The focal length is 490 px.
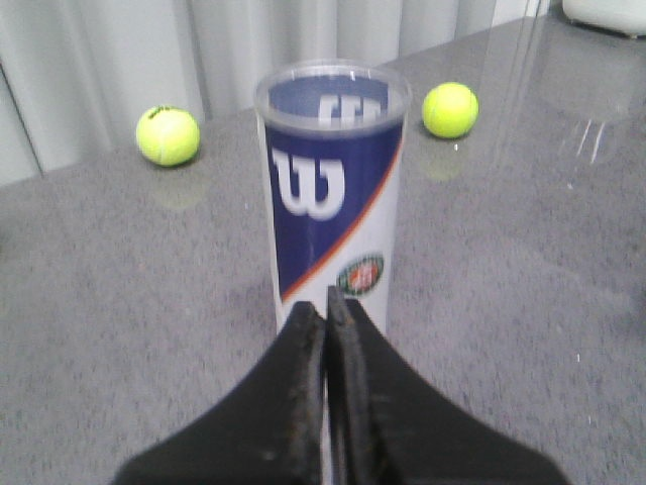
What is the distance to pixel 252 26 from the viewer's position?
650 millimetres

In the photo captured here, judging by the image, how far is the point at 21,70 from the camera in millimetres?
497

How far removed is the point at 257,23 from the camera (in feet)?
2.141

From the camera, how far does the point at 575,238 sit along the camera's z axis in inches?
17.65

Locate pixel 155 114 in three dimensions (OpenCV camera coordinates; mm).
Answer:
(-180, -113, 534)

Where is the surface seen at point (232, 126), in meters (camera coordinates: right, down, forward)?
(-0.117, -0.119, 0.635)

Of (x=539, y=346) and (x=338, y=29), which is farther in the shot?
(x=338, y=29)

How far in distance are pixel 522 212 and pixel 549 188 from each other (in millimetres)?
54

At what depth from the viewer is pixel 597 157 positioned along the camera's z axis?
54.9 cm

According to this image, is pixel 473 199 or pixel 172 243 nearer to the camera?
pixel 172 243

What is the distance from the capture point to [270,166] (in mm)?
230

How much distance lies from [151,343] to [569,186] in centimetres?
42.4

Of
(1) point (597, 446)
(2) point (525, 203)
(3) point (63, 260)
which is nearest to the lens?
(1) point (597, 446)

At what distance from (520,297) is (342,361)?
345 millimetres

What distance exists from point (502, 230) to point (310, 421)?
0.425 m

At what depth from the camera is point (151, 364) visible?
1.202ft

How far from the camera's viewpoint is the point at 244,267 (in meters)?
0.435

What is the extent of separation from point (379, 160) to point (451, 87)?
405 mm

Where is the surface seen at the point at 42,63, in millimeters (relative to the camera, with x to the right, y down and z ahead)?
(-287, -160, 510)

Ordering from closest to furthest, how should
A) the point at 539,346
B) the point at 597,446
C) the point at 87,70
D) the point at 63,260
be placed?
the point at 597,446, the point at 539,346, the point at 63,260, the point at 87,70

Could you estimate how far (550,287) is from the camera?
40.5 cm

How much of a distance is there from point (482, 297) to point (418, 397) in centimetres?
34.7

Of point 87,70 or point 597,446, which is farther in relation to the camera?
point 87,70
